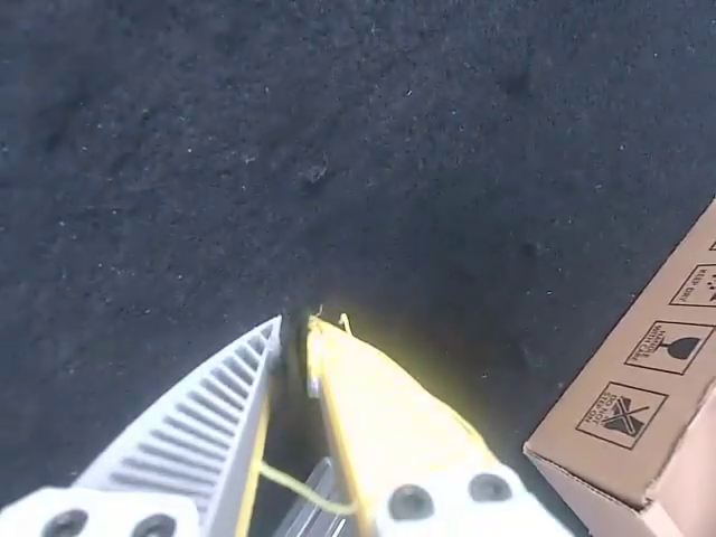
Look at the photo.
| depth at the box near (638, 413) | 16.3 centimetres |
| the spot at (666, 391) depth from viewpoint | 16.2 centimetres |
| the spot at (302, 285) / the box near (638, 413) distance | 11.5 centimetres |
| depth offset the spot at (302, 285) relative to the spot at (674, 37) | -5.6 centimetres |
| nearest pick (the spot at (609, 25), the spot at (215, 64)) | The spot at (215, 64) |
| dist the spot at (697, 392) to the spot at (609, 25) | 14.6 centimetres |
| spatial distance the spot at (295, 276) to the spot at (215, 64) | 7.0 centimetres |
